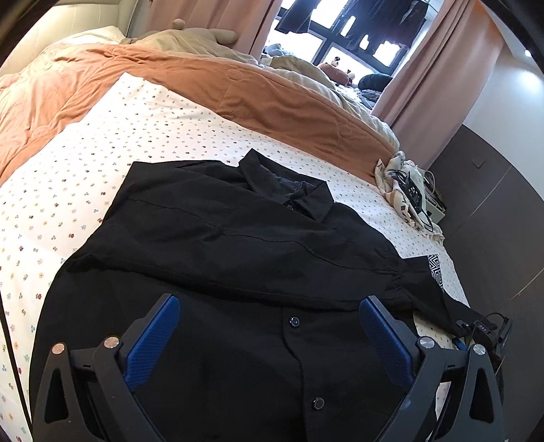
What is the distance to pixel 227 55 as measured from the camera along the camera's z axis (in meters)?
0.737

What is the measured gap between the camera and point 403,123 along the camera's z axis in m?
1.207

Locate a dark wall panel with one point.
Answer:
(500, 224)

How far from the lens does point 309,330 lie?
0.703ft

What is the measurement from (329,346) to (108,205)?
31.5cm

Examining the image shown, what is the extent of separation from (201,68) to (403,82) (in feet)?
4.186

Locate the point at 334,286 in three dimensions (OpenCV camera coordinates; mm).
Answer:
(80, 82, 260)

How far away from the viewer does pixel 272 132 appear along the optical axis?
1.889 ft

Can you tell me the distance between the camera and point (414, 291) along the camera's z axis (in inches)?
12.27

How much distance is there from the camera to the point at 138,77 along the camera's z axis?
39.0 centimetres

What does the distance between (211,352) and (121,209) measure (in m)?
0.181

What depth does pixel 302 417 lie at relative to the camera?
0.416 ft

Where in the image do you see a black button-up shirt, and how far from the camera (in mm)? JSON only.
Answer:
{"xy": [233, 263], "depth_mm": 215}

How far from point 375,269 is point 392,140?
2.350 ft

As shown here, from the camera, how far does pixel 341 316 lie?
234mm

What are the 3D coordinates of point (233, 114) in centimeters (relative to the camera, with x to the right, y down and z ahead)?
(-10.0, -28.9, 53.1)

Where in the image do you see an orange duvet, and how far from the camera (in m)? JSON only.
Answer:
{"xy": [162, 82], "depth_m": 0.422}

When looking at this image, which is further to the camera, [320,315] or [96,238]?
[320,315]

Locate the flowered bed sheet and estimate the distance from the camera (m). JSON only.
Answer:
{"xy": [91, 178], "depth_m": 0.234}

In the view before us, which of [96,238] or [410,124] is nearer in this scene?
[96,238]
